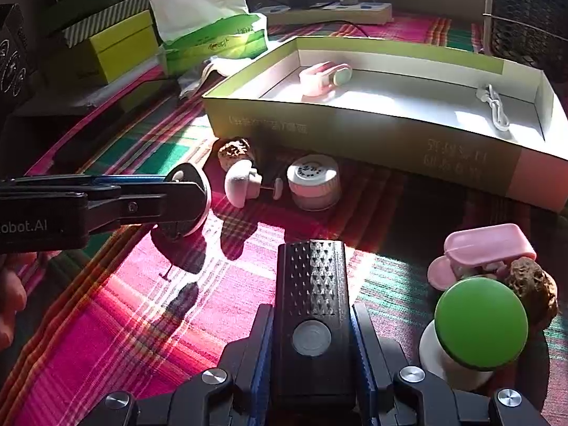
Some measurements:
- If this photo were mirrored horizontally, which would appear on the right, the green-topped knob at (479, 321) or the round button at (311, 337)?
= the round button
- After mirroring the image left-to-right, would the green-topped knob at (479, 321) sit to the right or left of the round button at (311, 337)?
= left
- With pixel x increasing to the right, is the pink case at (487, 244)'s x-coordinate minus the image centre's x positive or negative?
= positive
